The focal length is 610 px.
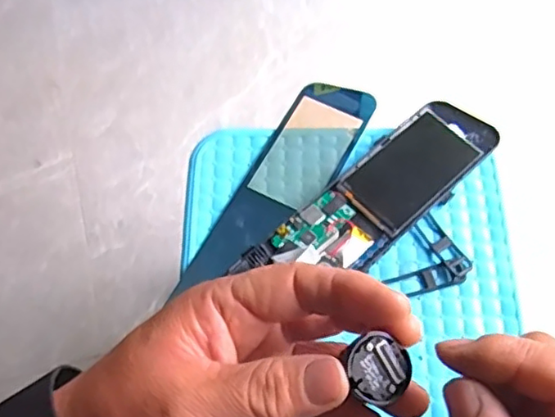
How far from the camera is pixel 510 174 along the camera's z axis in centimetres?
131.9

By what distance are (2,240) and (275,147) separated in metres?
0.65

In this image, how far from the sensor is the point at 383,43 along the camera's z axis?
120.2 centimetres

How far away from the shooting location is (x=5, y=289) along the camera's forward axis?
1.01m

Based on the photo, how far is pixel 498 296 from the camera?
46.1 cm

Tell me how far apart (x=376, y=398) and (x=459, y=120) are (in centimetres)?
35.1

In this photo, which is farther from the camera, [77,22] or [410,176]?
[77,22]

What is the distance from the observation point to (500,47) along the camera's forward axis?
1.26 metres

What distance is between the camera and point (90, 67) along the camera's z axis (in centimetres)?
111.7

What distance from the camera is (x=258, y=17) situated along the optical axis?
1190 millimetres

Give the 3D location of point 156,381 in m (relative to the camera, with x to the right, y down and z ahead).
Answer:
(-0.047, 0.068, 0.241)

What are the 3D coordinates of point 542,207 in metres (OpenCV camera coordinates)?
(0.558, -0.002, 1.272)

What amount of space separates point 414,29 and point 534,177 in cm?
40.5

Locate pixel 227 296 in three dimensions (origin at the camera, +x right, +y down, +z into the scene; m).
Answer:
(-0.021, 0.037, 0.257)

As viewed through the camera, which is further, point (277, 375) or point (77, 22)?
point (77, 22)

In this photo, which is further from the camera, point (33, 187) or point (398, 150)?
point (33, 187)

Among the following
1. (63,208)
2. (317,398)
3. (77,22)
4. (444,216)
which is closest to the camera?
(317,398)

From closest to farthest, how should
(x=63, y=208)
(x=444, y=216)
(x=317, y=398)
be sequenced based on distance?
(x=317, y=398)
(x=444, y=216)
(x=63, y=208)

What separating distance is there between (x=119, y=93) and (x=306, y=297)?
0.94 meters

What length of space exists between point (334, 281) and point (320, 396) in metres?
0.04

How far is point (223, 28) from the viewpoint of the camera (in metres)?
1.18

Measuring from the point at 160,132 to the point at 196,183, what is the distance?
598 mm

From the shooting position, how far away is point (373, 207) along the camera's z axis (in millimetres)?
484
